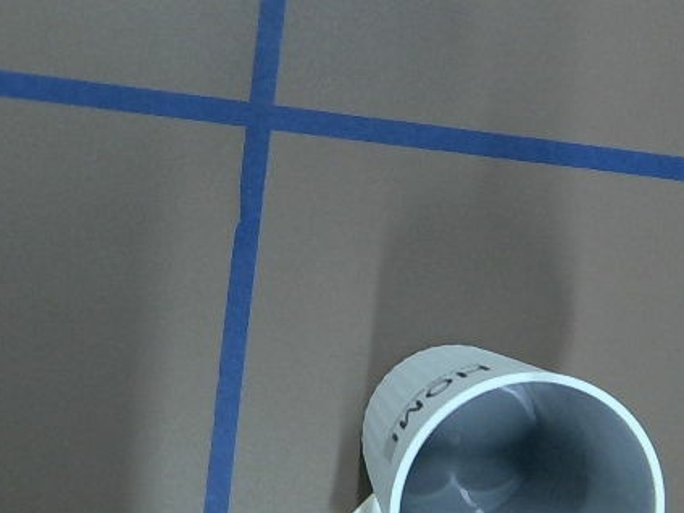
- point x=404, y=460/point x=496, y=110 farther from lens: Point x=496, y=110
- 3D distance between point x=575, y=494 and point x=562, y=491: 0.7 centimeters
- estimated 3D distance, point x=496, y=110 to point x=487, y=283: 7.0 centimeters
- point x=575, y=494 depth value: 27.0 centimeters
